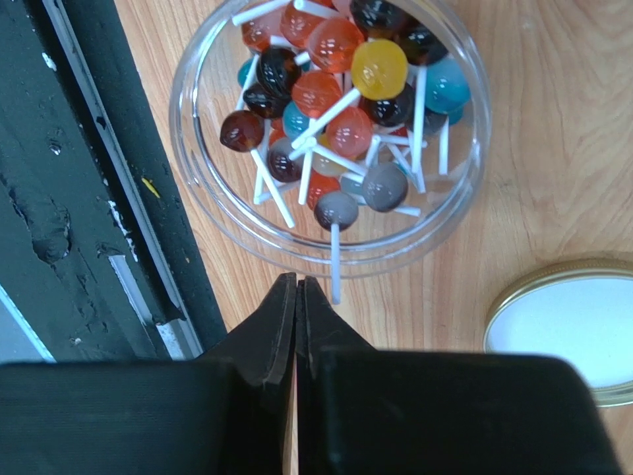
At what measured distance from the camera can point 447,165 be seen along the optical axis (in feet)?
0.55

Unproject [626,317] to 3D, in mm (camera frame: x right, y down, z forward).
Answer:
(134, 35, 190)

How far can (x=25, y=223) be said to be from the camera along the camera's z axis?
23.2 cm

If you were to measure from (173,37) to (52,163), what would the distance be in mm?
99

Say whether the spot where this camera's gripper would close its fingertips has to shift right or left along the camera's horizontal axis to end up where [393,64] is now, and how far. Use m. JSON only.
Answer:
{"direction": "right", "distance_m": 0.027}

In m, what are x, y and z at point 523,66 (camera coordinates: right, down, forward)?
(0.069, -0.057, 0.144)

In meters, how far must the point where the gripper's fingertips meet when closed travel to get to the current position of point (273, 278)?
0.08

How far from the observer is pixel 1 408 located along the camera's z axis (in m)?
0.03

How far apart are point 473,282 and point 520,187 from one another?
0.05 metres

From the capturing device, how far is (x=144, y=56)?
0.17 meters

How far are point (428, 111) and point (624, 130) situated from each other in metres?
0.08

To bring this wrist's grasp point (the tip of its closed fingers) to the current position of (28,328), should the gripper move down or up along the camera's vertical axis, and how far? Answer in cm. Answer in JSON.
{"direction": "down", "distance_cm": 5.0}

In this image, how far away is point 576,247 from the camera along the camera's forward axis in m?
0.18

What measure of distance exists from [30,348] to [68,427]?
35.7 centimetres

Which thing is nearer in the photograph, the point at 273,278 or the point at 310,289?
the point at 310,289

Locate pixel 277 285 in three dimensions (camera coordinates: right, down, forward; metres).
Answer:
(-0.012, 0.015, 0.130)

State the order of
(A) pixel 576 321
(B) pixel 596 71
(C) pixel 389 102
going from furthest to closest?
(A) pixel 576 321, (B) pixel 596 71, (C) pixel 389 102

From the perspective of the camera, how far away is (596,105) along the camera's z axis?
0.15 meters

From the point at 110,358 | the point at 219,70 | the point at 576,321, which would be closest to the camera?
the point at 219,70

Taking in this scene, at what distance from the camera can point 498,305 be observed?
0.650 feet

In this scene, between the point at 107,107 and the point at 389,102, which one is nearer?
the point at 389,102

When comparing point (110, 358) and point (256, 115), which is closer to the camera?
point (256, 115)

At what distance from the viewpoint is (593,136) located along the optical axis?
0.500 ft

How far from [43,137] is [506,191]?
0.21 meters

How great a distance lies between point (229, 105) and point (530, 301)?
0.16 m

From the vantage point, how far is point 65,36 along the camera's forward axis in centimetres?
18.2

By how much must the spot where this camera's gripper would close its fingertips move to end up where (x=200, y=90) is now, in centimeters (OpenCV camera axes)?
(-3.9, -7.7, 2.2)
